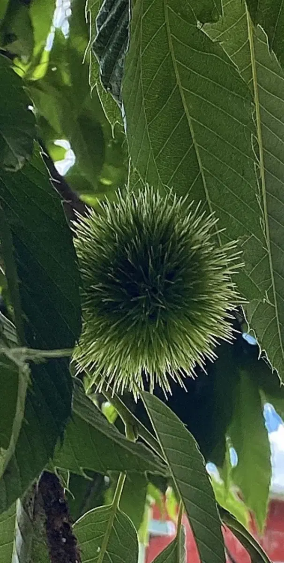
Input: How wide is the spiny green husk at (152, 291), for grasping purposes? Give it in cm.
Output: Best guess: 6.2 cm.
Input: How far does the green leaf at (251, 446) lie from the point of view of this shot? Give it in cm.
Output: The camera is 50.9 cm from the green leaf at (251, 446).
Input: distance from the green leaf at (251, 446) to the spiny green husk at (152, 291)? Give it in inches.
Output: 7.4 in
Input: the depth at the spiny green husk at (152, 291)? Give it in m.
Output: Somewhere near 0.342 m.
